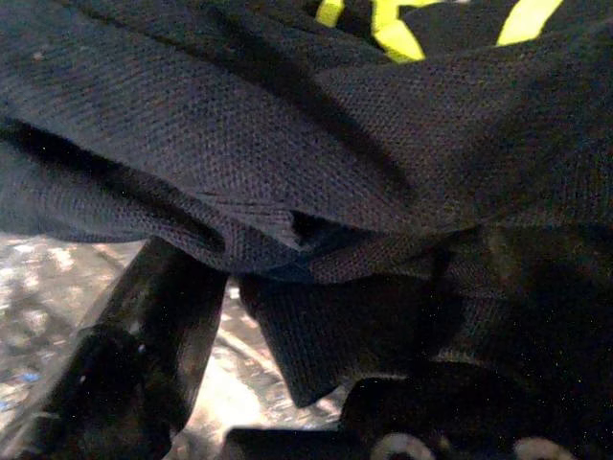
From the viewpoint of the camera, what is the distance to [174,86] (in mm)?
52

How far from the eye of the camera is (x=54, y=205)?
0.06 meters

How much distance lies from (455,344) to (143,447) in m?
0.06

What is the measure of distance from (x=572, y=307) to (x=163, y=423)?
2.92 inches

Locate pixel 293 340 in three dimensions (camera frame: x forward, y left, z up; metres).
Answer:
(0.081, 0.003, -0.024)

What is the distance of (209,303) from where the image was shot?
0.251ft

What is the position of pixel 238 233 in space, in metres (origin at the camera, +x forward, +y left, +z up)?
(0.061, 0.011, -0.001)

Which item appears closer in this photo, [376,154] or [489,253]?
[376,154]

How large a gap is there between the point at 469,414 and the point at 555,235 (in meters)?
0.04

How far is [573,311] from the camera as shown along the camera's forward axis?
0.230ft

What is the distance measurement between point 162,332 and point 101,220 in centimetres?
2.0

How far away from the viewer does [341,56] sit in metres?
0.07

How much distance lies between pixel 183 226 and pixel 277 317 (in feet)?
0.11

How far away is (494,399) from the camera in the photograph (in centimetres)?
7.4

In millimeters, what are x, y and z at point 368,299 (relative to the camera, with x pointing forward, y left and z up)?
(83, -13, -16)

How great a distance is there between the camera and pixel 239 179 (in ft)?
0.17

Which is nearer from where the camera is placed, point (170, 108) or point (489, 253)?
point (170, 108)

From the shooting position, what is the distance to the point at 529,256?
0.253 feet

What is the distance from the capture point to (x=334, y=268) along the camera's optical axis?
7.8cm
